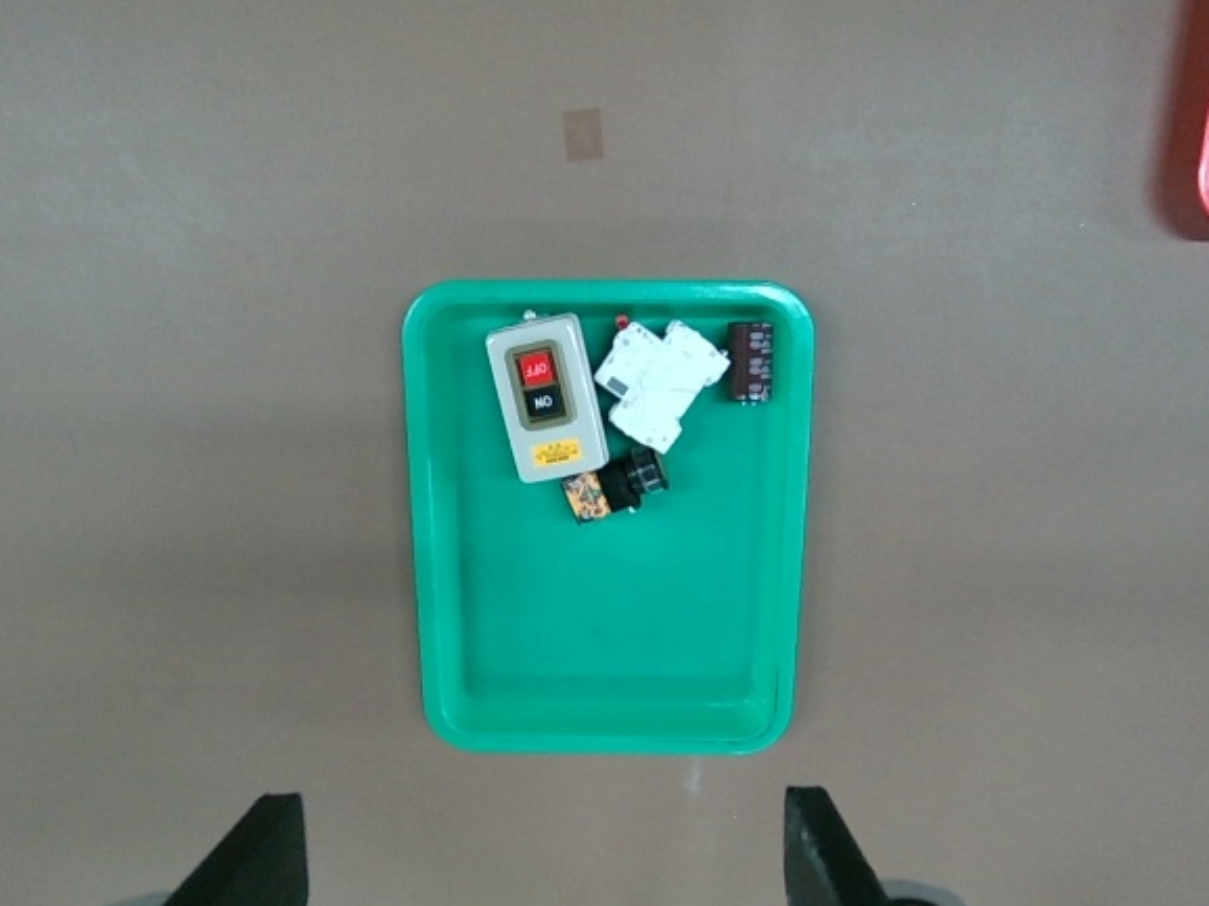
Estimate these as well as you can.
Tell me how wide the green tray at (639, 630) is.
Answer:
~26.2 cm
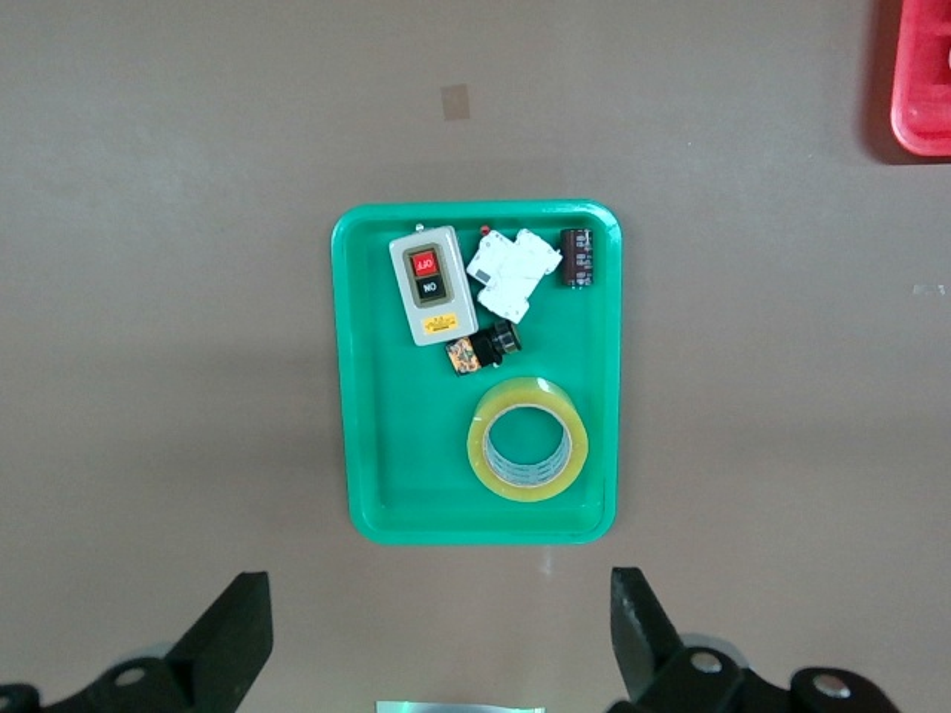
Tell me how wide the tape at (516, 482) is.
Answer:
~10.9 cm
